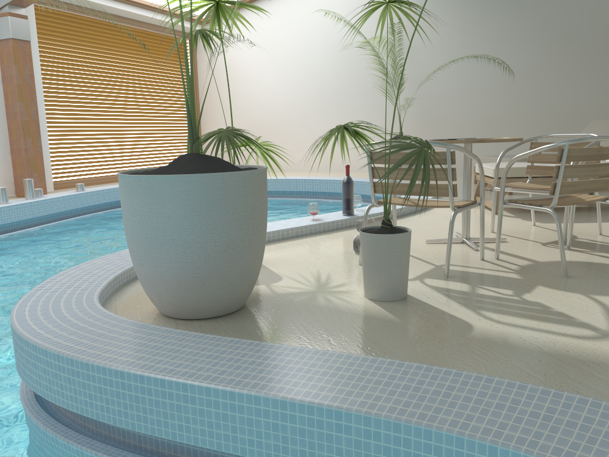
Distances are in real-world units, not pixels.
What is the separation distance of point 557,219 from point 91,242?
4.47 m

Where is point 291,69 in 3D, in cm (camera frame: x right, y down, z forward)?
(-26, -324, 1108)

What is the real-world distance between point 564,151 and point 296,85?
28.8 feet

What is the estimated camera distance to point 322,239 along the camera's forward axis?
161 inches

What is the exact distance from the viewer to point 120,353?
1.82 m

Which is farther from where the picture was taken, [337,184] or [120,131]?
[120,131]

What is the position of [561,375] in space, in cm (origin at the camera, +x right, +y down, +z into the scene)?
(83, 47, 174)

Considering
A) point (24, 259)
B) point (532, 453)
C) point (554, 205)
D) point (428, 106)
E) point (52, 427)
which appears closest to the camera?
point (532, 453)

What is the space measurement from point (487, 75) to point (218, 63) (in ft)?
18.5

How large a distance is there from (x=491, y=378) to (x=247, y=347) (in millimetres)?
780

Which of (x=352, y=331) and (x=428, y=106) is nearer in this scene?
(x=352, y=331)

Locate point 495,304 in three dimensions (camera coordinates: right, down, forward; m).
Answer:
(0.87, 0.35, 2.46)

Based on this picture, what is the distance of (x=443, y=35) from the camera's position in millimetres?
9729

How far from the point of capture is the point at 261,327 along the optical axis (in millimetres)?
2251

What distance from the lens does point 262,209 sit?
7.80ft

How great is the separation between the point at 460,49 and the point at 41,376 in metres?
9.33

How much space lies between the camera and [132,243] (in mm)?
2289

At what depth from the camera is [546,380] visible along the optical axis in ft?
5.60

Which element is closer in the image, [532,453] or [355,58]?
[532,453]

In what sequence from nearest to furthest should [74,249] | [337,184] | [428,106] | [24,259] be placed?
[24,259] < [74,249] < [337,184] < [428,106]

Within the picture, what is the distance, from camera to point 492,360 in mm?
1867

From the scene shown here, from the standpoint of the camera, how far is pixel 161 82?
1133 centimetres

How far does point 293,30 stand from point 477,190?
6656 mm
